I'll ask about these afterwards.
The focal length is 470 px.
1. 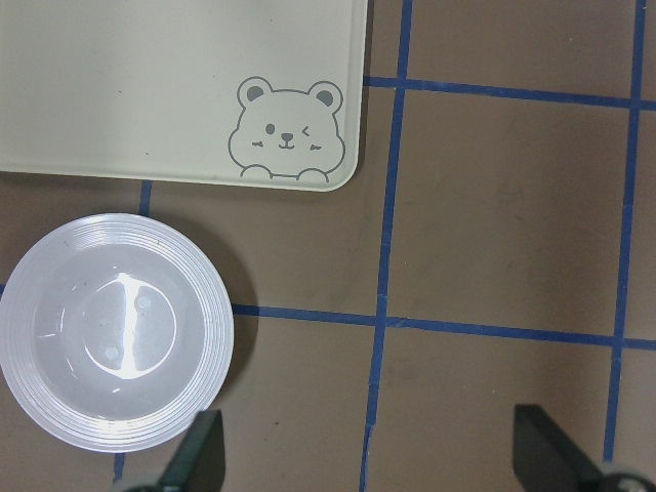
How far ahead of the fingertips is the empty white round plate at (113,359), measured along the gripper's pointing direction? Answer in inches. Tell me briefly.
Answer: About 12.0 inches along the axis.
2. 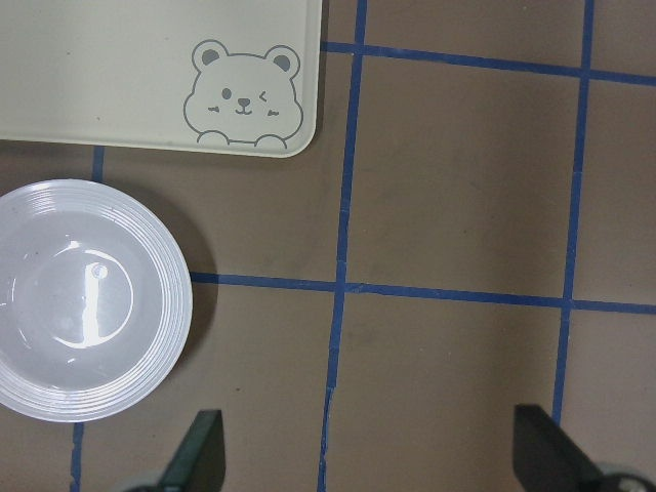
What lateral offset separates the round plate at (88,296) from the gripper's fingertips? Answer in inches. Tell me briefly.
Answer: Roughly 9.8 inches to the left.
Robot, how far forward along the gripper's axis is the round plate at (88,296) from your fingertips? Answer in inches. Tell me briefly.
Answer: About 11.9 inches along the axis.
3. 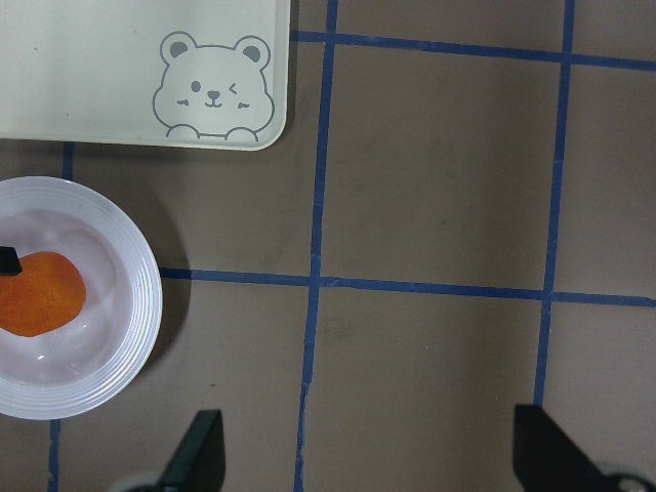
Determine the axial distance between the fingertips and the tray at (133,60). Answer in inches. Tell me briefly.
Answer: 12.5 inches more.
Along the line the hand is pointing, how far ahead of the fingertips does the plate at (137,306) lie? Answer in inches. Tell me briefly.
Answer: 11.3 inches in the pointing direction.
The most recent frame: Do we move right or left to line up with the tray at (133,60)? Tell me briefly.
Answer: I'd say left.
